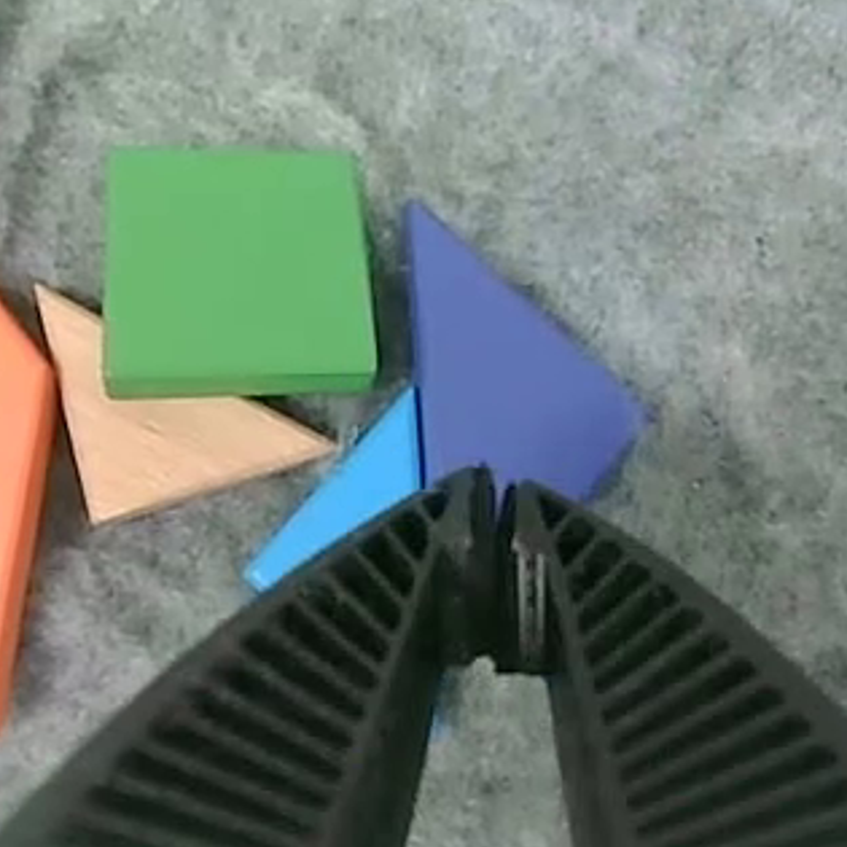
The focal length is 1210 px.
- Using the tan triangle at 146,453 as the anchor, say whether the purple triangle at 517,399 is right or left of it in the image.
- right
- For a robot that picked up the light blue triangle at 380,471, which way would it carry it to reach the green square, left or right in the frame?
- left
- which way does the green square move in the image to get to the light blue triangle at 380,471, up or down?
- down
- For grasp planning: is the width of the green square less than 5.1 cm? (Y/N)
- Y
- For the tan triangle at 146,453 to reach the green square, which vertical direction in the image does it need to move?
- up
